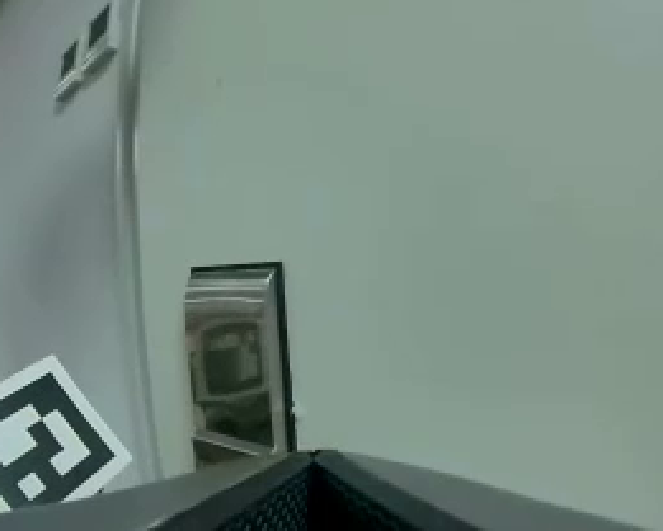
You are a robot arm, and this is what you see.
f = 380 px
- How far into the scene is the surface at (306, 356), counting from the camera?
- 19.9 cm
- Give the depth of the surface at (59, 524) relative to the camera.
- 5.7 cm
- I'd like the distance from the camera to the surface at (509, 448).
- 15.1 cm
